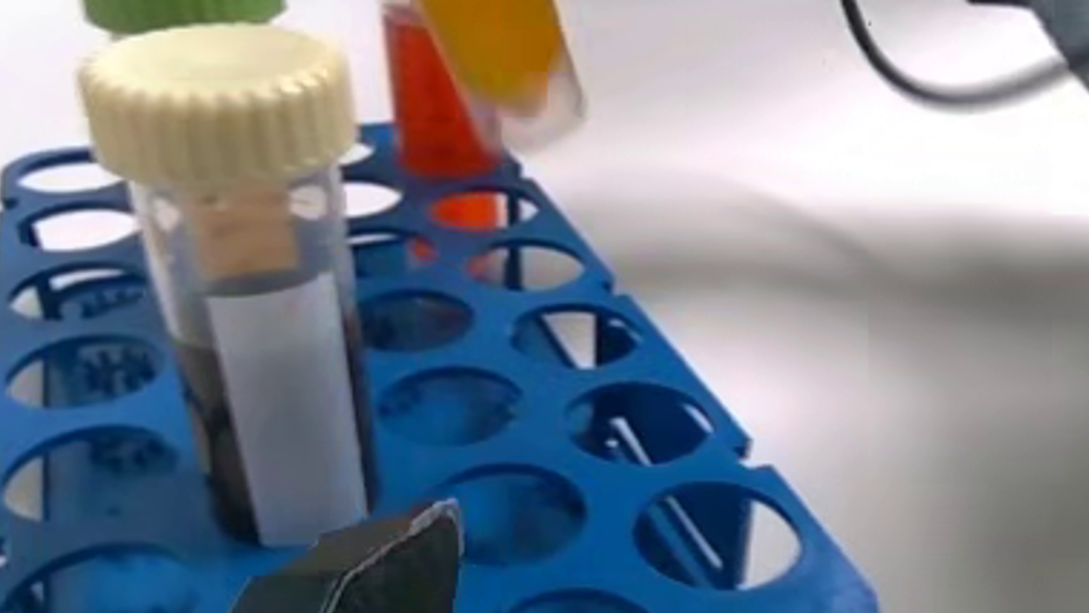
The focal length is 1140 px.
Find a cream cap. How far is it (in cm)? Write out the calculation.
Position in the image: (216, 107)
Endpoints: (90, 121), (349, 92)
Size in pixels = √((349 - 90)² + (121 - 92)²) = 261 px
Actual size ≈ 3.3 cm
Depth = focal length · actual size / size in pixels = 1140 · 3.3 / 261 = 14.4 cm
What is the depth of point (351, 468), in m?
0.18
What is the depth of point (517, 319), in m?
0.25
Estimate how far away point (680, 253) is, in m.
0.38
